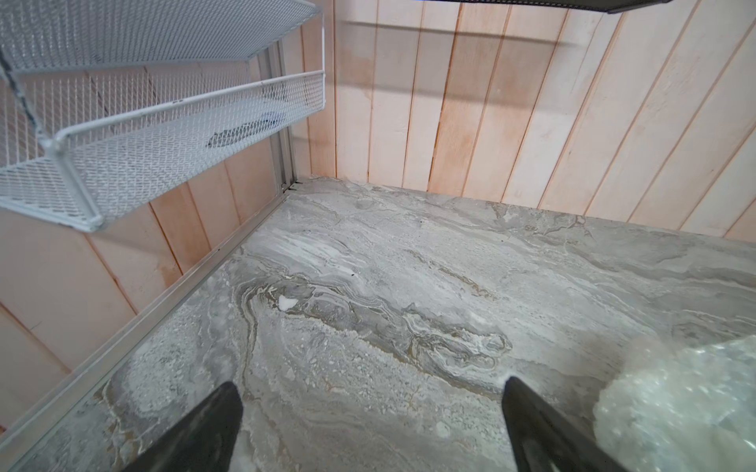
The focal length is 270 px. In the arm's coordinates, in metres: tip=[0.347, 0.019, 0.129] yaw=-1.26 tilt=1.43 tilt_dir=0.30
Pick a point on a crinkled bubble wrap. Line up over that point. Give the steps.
Crinkled bubble wrap: pixel (675, 412)
Where the gripper would land: below the picture
Offset right in the picture ≈ 0.178 m
Offset up in the picture ≈ 0.021 m
Picture right, in the arm's axes = (cos(yaw), sin(yaw)) = (cos(-1.26), sin(-1.26)) = (0.306, -0.952)
Picture up, in the arm's axes = (-sin(yaw), cos(yaw)) = (0.952, 0.306)
Move = offset right × picture right + offset up × picture up = 0.178 × (0.306, -0.952) + 0.021 × (0.952, 0.306) = (0.074, -0.163) m
Goal = tip + move = (0.347, 0.019) + (0.074, -0.163) = (0.421, -0.144) m
Length of the move = √(0.074² + (-0.163)²) = 0.179 m
Lined up before the move (within 0.02 m)? 0.179 ≥ 0.02, so no
